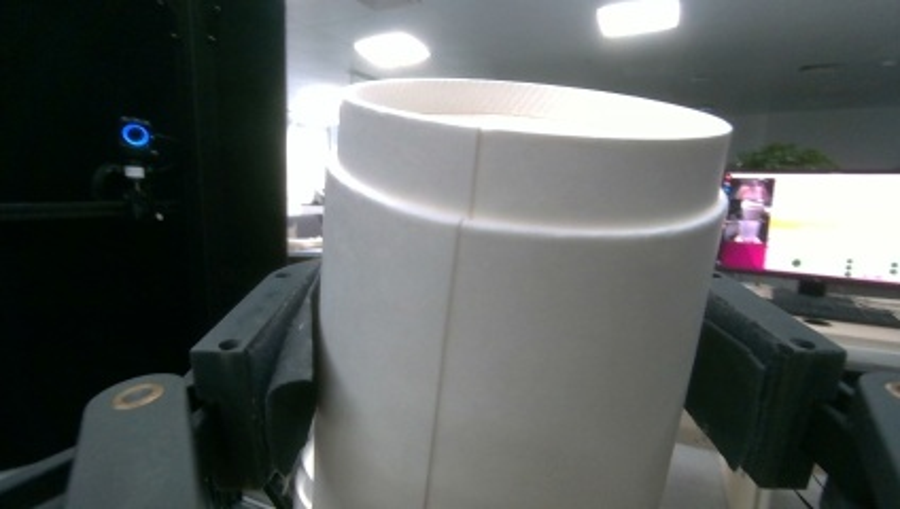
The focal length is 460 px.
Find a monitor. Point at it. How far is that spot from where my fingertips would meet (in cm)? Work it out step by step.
Where the fingertips would meet: pixel (485, 281), depth ≈ 11.2 cm
Monitor: pixel (811, 230), depth ≈ 151.0 cm
Forward = object depth − fingertip depth = 151.0 − 11.2 = 139.8 cm
Right of the fingertips ≈ 118.8 cm
Down from the fingertips ≈ -8.6 cm
Distance = √(forward² + right² + down²) = √(139.8² + 118.8² + (-8.6)²) = 183.7 cm
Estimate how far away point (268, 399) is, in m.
0.062
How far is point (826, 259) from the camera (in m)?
1.501
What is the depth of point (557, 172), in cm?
4.7
